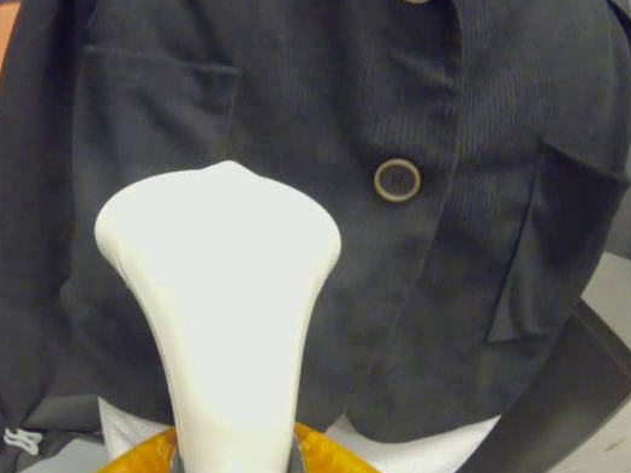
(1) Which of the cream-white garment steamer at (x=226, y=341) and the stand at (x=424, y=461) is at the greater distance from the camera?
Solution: That would be the stand.
